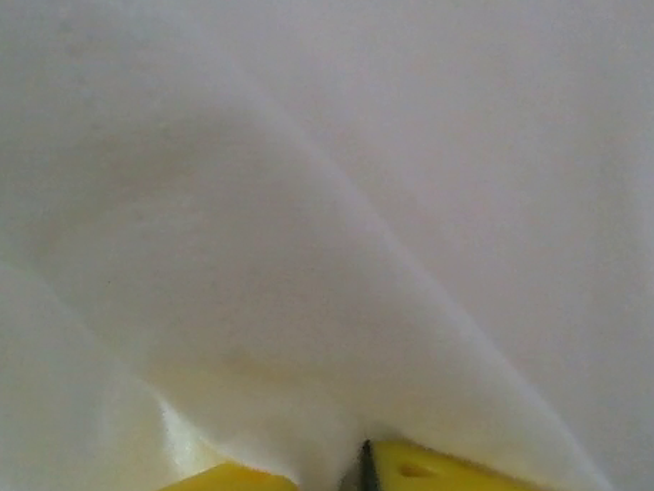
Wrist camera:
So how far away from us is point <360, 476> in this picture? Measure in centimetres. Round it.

8 centimetres

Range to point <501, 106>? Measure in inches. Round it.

5 inches

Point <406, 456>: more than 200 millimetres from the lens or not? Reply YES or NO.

NO

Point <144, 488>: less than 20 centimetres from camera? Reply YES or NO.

YES

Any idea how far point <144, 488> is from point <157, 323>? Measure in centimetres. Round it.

3 centimetres

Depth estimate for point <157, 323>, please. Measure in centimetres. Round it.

10 centimetres

